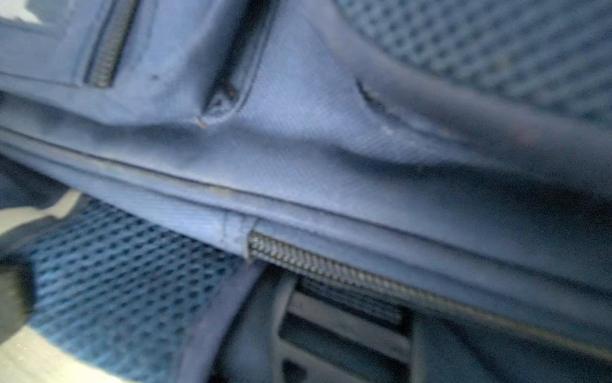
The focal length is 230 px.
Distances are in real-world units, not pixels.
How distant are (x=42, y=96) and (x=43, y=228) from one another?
0.04 meters

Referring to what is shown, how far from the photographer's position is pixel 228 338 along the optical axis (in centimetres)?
6.3

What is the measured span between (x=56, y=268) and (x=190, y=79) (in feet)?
0.20

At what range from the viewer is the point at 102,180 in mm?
65

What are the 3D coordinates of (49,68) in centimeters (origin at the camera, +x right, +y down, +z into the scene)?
(-7.0, -3.1, 6.1)

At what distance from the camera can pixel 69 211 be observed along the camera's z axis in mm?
68

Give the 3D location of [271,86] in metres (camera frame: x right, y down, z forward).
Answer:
(-0.008, -0.022, 0.053)

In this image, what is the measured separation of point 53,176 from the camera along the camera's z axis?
6.9cm

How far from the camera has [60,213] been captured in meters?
0.07

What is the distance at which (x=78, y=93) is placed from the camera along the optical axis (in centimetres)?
5.9

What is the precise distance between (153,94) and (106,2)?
2.7cm

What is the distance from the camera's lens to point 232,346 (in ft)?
0.20

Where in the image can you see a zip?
(335, 266)

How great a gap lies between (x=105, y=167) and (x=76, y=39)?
0.03 m

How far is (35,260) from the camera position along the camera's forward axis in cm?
6.1
